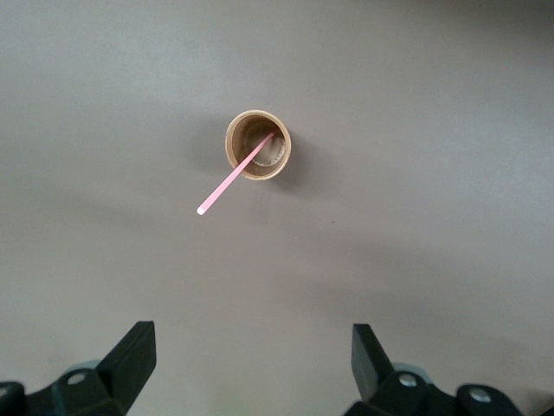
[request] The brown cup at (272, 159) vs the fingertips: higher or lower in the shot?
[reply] The brown cup at (272, 159) is higher in the shot.
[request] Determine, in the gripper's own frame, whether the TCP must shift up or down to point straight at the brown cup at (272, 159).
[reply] It's up.
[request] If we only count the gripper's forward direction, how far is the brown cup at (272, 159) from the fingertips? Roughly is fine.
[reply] It's 37 centimeters.
